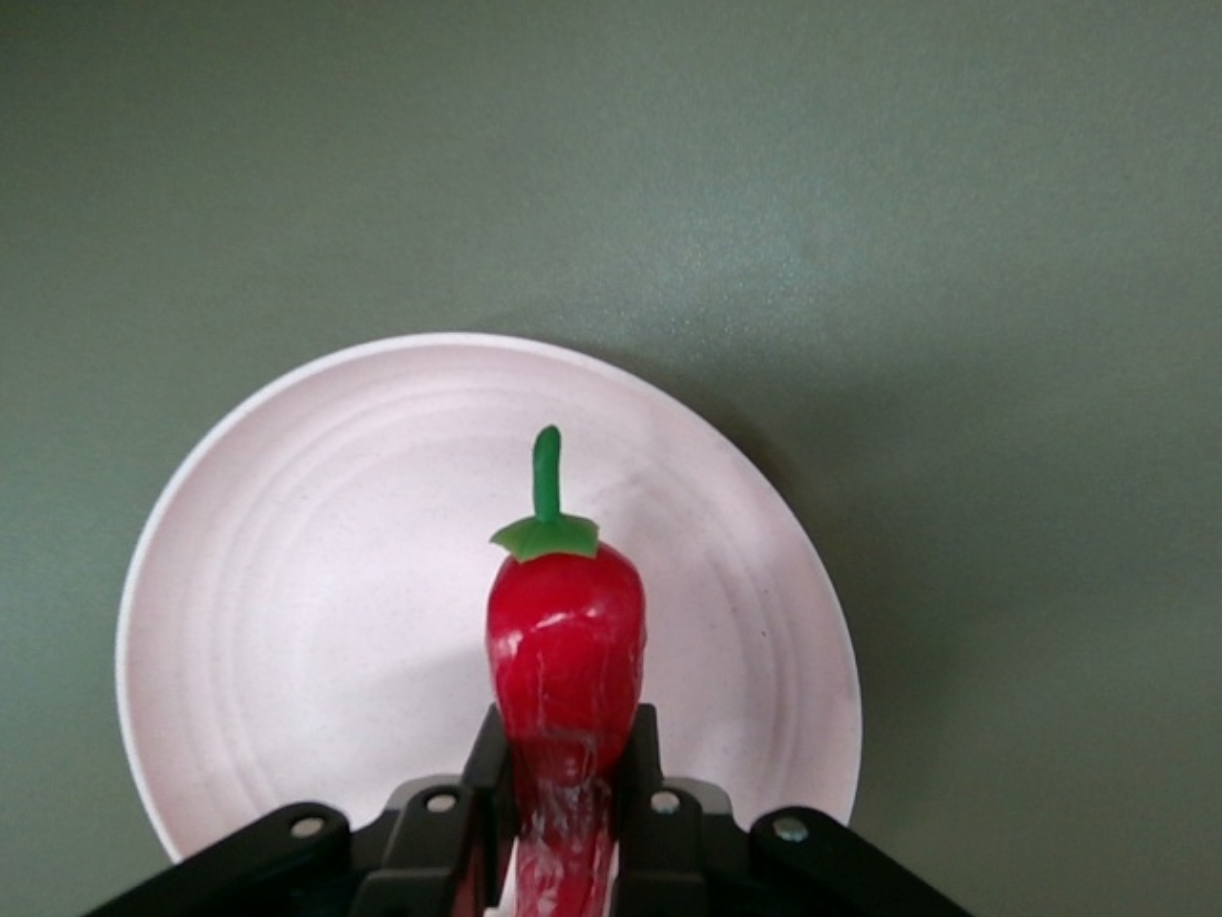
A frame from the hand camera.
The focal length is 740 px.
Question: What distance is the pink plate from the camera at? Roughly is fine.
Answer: about 21 centimetres

